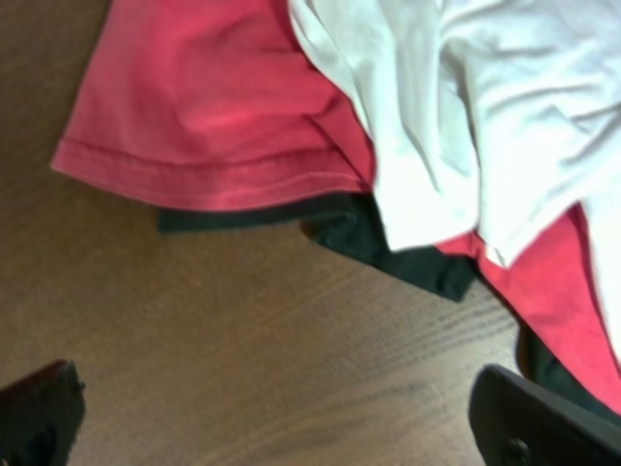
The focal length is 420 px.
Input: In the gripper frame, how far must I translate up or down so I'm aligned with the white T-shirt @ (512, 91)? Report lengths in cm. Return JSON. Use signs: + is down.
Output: {"down_cm": -5.2}
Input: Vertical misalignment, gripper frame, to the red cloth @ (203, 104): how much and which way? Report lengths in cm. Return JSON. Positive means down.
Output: {"down_cm": -4.4}
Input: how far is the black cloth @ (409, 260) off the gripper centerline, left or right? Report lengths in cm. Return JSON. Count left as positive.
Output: {"left_cm": -6.3}
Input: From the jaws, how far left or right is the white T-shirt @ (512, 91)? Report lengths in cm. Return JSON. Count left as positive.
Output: {"left_cm": -9.8}
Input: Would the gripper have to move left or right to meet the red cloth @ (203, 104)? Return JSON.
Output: {"value": "left"}
